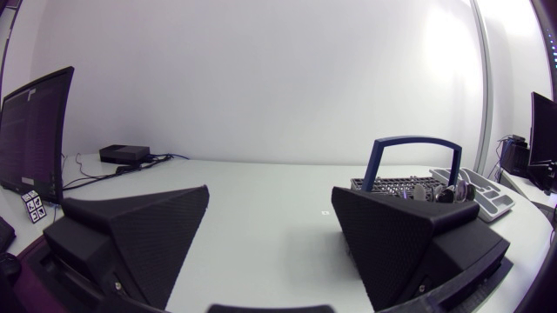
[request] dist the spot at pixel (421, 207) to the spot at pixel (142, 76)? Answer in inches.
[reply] 39.0
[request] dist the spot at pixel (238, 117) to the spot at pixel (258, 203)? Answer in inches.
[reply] 15.9
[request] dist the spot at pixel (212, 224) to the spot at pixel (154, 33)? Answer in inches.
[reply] 33.3
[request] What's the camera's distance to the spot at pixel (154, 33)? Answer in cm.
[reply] 68.8
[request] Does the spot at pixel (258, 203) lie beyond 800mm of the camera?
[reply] no
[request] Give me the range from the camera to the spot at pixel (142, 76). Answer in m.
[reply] 0.733
